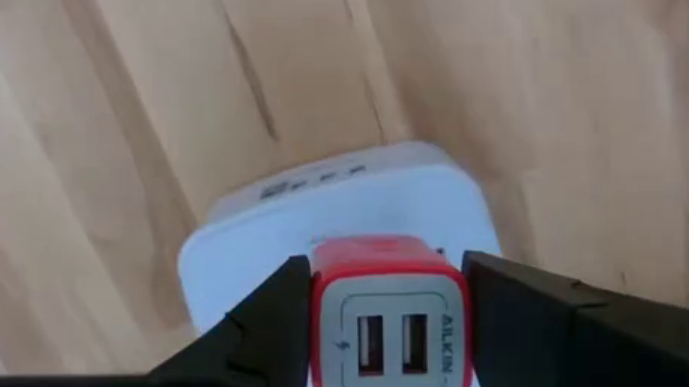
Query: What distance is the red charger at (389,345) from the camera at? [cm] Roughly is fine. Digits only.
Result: 8
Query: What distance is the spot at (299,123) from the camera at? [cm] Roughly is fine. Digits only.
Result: 16
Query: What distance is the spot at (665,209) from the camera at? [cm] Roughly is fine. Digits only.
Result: 18
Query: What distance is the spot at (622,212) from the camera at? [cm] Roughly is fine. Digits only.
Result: 18
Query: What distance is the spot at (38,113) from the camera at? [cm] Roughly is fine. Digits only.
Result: 16
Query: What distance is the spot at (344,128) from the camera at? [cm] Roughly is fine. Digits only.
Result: 17
